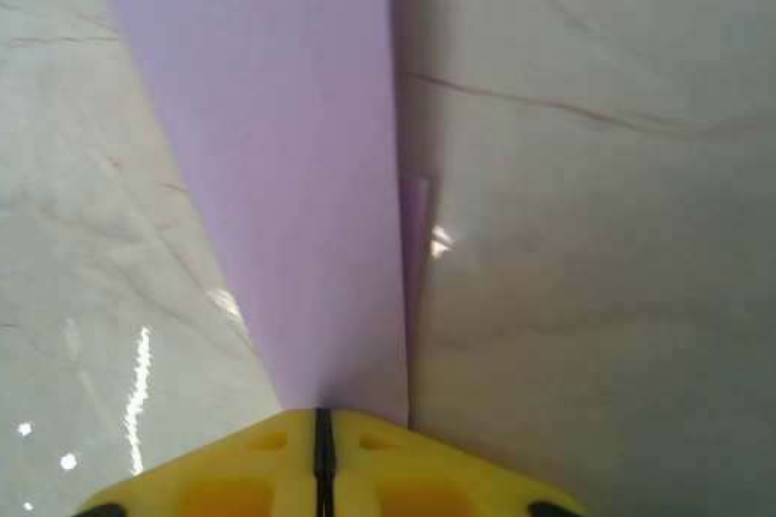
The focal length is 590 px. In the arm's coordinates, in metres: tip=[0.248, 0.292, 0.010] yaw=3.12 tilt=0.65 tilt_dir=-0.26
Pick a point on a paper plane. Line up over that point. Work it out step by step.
Paper plane: pixel (277, 126)
Where the gripper would land: (334, 432)
Error right in the image ≈ -0.007 m
Error up in the image ≈ 0.049 m
Image right, in the arm's axes = (cos(yaw), sin(yaw)) = (cos(3.12), sin(3.12)) = (-1.000, 0.022)
Image up, in the arm's axes = (-sin(yaw), cos(yaw)) = (-0.022, -1.000)
Move = error right * image right + error up * image up = -0.007 * (-1.000, 0.022) + 0.049 * (-0.022, -1.000) = (0.006, -0.049) m
Goal = tip + move = (0.248, 0.292) + (0.006, -0.049) = (0.254, 0.243) m
Distance to move = sqrt(0.006^2 + (-0.049)^2) = 0.049 m
Lined up already (within 0.02 m)? 0.049 >= 0.02, so no
